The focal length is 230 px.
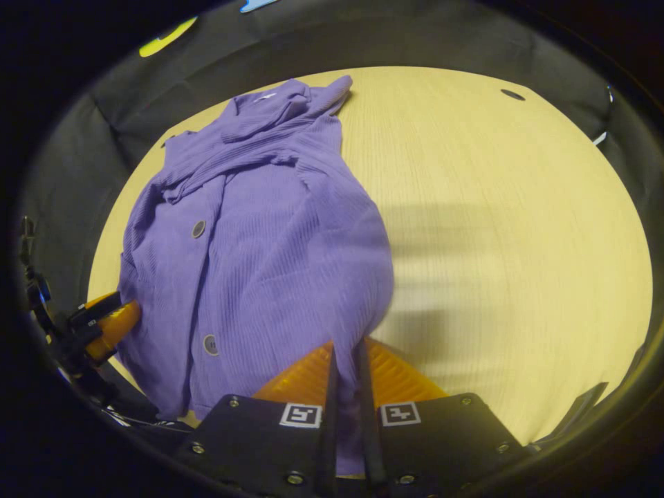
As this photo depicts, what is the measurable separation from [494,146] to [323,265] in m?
0.235

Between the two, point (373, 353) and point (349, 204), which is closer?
point (373, 353)

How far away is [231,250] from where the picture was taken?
18.8 centimetres

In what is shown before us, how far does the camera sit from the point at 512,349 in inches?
4.02

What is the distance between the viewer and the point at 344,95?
252 millimetres

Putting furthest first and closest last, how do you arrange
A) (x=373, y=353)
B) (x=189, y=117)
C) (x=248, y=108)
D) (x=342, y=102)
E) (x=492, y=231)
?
(x=189, y=117) → (x=248, y=108) → (x=342, y=102) → (x=492, y=231) → (x=373, y=353)

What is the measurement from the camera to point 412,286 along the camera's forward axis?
0.474 feet

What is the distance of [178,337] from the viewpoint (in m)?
0.164

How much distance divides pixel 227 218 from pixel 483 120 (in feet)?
1.119

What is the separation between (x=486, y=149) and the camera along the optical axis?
17.5cm

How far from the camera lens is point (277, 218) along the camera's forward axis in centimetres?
19.0

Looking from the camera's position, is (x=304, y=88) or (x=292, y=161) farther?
(x=304, y=88)

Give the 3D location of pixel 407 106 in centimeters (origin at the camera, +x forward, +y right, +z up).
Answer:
(23.4, 9.7, 22.3)

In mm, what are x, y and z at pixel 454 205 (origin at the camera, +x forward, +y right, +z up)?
(160, 100, 42)

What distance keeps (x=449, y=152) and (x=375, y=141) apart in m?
0.080

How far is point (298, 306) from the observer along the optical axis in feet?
0.509

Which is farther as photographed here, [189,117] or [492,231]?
[189,117]

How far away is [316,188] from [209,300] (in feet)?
0.475

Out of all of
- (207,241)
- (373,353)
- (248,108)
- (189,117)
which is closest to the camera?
(373,353)

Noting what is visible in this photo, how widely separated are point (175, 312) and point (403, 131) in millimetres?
327

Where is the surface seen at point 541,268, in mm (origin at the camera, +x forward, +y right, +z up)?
(116, 163, -16)

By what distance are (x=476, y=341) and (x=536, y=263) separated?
8.6cm

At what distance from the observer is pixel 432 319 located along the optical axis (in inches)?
5.16
